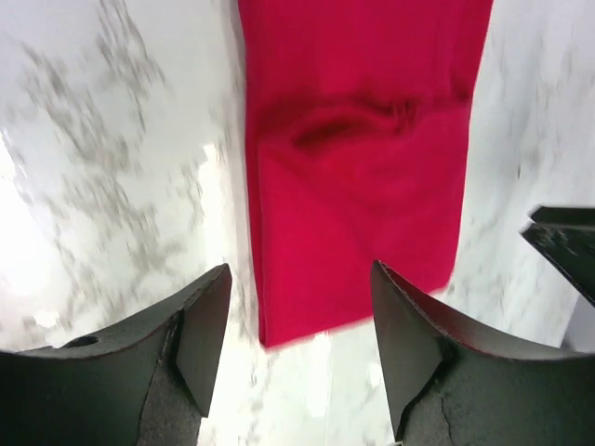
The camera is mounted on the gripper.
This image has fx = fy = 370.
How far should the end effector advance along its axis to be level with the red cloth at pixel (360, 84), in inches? 6.0 inches.
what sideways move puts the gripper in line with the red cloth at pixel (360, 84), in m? 0.041 meters right.
